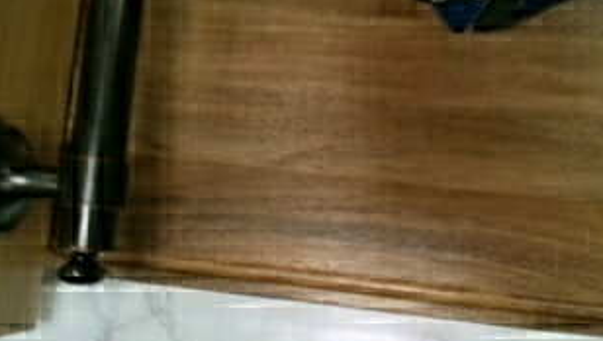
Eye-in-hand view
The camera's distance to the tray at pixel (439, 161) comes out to 12 inches.
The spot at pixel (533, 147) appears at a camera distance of 12 inches.
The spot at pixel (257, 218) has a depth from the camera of 12 inches.
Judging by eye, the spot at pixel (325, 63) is 12 inches from the camera.
